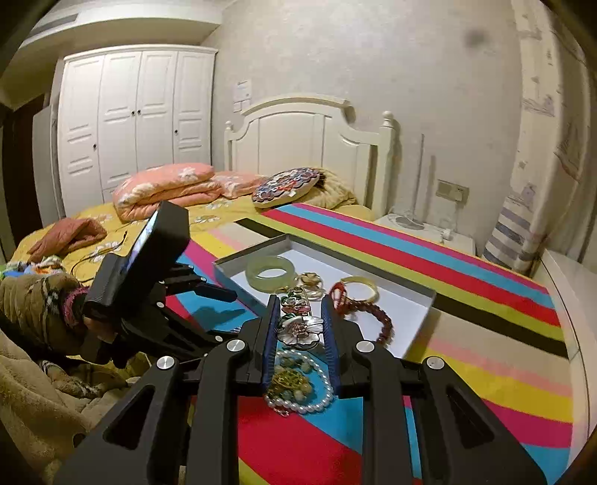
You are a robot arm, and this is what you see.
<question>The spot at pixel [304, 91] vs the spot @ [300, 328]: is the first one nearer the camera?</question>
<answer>nope</answer>
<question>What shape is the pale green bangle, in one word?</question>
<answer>Round</answer>
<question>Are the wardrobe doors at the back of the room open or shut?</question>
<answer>They are shut.</answer>
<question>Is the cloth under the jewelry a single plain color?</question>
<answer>No, it has stripes in many colors.</answer>
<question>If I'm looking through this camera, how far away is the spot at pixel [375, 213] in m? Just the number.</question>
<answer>1.25</answer>
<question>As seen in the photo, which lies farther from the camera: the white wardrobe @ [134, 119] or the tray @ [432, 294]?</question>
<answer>white wardrobe</answer>
